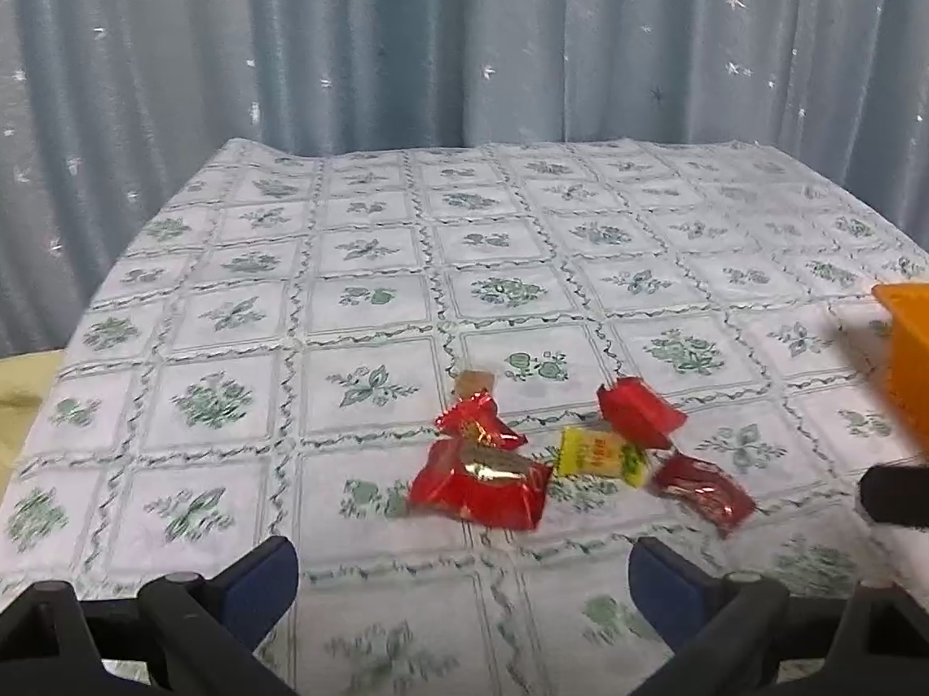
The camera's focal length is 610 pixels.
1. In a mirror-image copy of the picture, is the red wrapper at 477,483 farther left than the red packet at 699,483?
No
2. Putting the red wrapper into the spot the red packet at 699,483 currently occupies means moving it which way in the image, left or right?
Right
